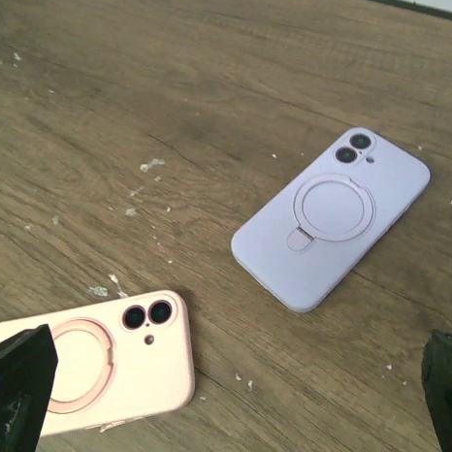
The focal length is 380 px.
1. how far do I still have to push forward to be even with the phone seen at (303, 242)
Use centimetres.
Ignoring sideways offset, the phone seen at (303, 242) is ahead of the fingertips along the tool axis by 16.2 centimeters.
2. Is the arm lined up on the phone seen at (303, 242), give or take 2.8 centimeters?
No.
